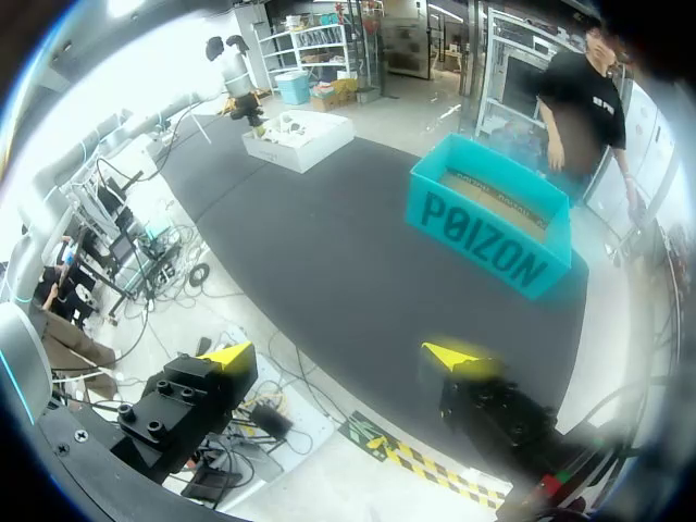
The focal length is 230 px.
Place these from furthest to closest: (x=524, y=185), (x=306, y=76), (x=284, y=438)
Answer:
(x=306, y=76)
(x=284, y=438)
(x=524, y=185)

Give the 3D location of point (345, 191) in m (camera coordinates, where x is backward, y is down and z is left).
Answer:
(-0.659, -0.212, -0.014)

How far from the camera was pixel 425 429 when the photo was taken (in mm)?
319

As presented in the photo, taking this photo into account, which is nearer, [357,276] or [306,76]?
[357,276]

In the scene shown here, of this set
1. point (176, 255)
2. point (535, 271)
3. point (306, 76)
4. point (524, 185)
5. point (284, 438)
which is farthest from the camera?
point (306, 76)

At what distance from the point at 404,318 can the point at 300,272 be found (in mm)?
253

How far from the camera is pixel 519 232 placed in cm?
33.5

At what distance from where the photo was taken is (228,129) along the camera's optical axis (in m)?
1.156

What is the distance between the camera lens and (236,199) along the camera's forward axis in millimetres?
716

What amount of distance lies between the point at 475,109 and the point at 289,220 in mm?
2954

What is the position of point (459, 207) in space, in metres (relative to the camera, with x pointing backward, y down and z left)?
(-0.412, -0.114, -0.242)

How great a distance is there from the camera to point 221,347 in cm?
108.4

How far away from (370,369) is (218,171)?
0.976 meters

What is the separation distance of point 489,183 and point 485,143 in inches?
90.92

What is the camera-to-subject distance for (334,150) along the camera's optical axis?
2.596 feet

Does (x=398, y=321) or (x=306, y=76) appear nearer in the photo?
(x=398, y=321)

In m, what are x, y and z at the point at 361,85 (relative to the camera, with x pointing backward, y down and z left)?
(-2.843, -2.840, -0.336)

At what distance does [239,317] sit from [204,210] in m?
0.809

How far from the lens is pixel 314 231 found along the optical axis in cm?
59.0

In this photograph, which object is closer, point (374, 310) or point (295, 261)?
point (374, 310)

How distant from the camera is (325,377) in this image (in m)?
1.079

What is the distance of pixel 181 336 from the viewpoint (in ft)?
4.168

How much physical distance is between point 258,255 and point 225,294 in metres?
1.042
